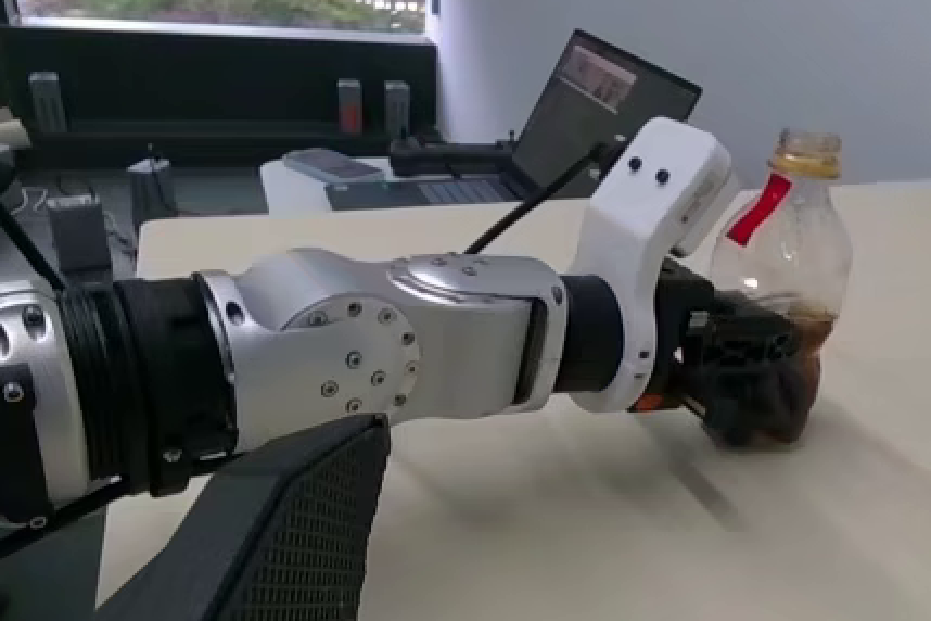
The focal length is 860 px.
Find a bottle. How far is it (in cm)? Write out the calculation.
Position in the image: (784, 255)
Edges: (761, 442), (796, 131)
Apparent size = √((796 − 761)² + (442 − 131)²) = 313 px
Real size ≈ 14.7 cm
Distance = focal length × real size ÷ apparent size = 860 × 14.7 ÷ 313 = 40.4 cm
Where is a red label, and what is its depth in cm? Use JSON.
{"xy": [780, 185], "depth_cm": 39.0}
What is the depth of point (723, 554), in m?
0.351
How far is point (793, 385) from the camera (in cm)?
40.1
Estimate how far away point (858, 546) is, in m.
0.362
